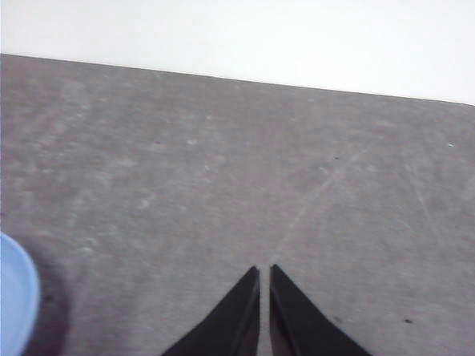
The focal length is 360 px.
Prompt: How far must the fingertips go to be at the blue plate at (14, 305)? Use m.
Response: Roughly 0.193 m.

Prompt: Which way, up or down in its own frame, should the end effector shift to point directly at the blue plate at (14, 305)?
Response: Down.

